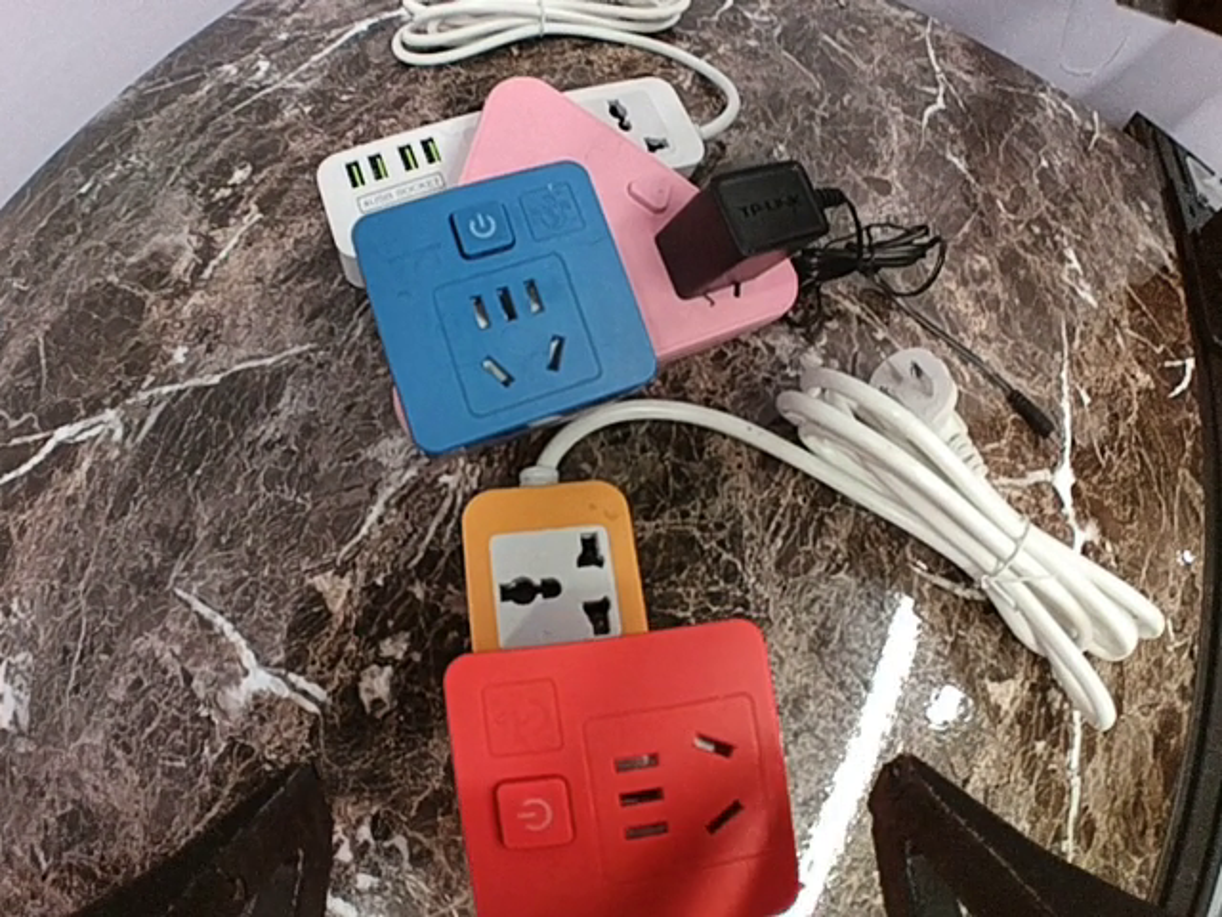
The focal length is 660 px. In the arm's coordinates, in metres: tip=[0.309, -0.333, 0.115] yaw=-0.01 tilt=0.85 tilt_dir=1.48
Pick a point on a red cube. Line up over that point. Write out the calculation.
Red cube: at (621, 791)
Where the gripper would land: (604, 802)
Offset right in the picture ~ 0.003 m
Offset up in the picture ~ 0.002 m
Picture right, in the arm's axes = (cos(yaw), sin(yaw)) = (cos(-0.01), sin(-0.01)) = (1.000, -0.010)
Picture up, in the arm's axes = (-sin(yaw), cos(yaw)) = (0.010, 1.000)
Move = offset right * picture right + offset up * picture up = 0.003 * (1.000, -0.010) + 0.002 * (0.010, 1.000) = (0.003, 0.002) m
Target = tip + move = (0.309, -0.333) + (0.003, 0.002) = (0.312, -0.331) m
Length of the move = sqrt(0.003**2 + 0.002**2) = 0.004 m
Lined up already (within 0.02 m)? 0.004 < 0.02, so yes
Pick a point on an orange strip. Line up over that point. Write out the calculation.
Orange strip: at (556, 575)
Where the gripper would land: (604, 802)
Offset right in the picture ~ -0.008 m
Offset up in the picture ~ 0.057 m
Picture right, in the arm's axes = (cos(yaw), sin(yaw)) = (cos(-0.01), sin(-0.01)) = (1.000, -0.010)
Picture up, in the arm's axes = (-sin(yaw), cos(yaw)) = (0.010, 1.000)
Move = offset right * picture right + offset up * picture up = -0.008 * (1.000, -0.010) + 0.057 * (0.010, 1.000) = (-0.007, 0.057) m
Target = tip + move = (0.309, -0.333) + (-0.007, 0.057) = (0.302, -0.276) m
Length of the move = sqrt((-0.007)**2 + 0.057**2) = 0.057 m
Lined up already (within 0.02 m)? 0.057 >= 0.02, so no
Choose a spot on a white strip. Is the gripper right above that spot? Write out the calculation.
White strip: at (403, 172)
Where the gripper would land: (604, 802)
Offset right in the picture ~ -0.070 m
Offset up in the picture ~ 0.207 m
Picture right, in the arm's axes = (cos(yaw), sin(yaw)) = (cos(-0.01), sin(-0.01)) = (1.000, -0.010)
Picture up, in the arm's axes = (-sin(yaw), cos(yaw)) = (0.010, 1.000)
Move = offset right * picture right + offset up * picture up = -0.070 * (1.000, -0.010) + 0.207 * (0.010, 1.000) = (-0.068, 0.208) m
Target = tip + move = (0.309, -0.333) + (-0.068, 0.208) = (0.241, -0.125) m
Length of the move = sqrt((-0.068)**2 + 0.208**2) = 0.219 m
Lined up (within 0.02 m)? 0.219 >= 0.02, so no
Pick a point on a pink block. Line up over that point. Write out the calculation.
Pink block: at (594, 144)
Where the gripper would land: (604, 802)
Offset right in the picture ~ 0.002 m
Offset up in the picture ~ 0.202 m
Picture right, in the arm's axes = (cos(yaw), sin(yaw)) = (cos(-0.01), sin(-0.01)) = (1.000, -0.010)
Picture up, in the arm's axes = (-sin(yaw), cos(yaw)) = (0.010, 1.000)
Move = offset right * picture right + offset up * picture up = 0.002 * (1.000, -0.010) + 0.202 * (0.010, 1.000) = (0.004, 0.202) m
Target = tip + move = (0.309, -0.333) + (0.004, 0.202) = (0.313, -0.131) m
Length of the move = sqrt(0.004**2 + 0.202**2) = 0.202 m
Lined up already (within 0.02 m)? 0.202 >= 0.02, so no
